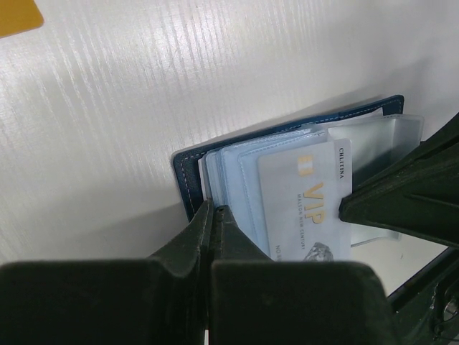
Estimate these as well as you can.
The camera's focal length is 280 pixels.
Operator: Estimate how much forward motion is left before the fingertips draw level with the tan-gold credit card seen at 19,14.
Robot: 3.0 centimeters
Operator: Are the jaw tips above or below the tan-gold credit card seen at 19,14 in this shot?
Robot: below
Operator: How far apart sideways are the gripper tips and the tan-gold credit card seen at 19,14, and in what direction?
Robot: left by 7.1 centimeters
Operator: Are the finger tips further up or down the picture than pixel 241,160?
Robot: down
